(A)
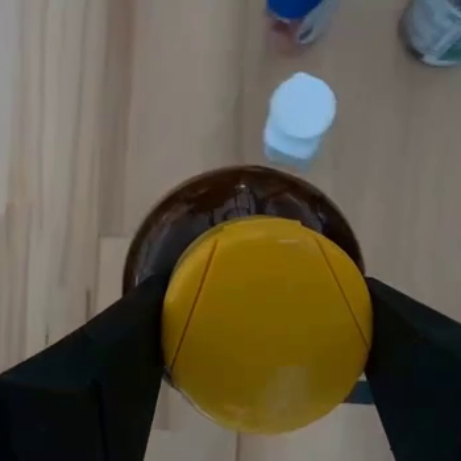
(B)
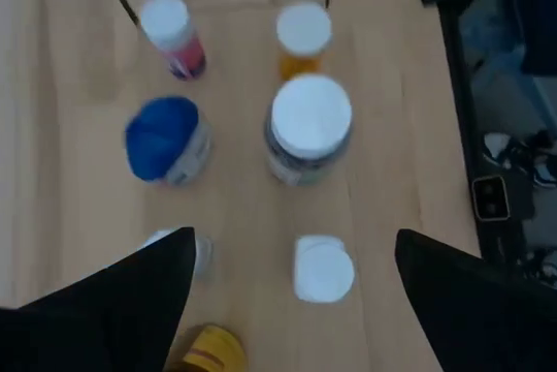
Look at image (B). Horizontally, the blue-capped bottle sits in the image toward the left.
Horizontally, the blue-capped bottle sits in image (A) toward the right.
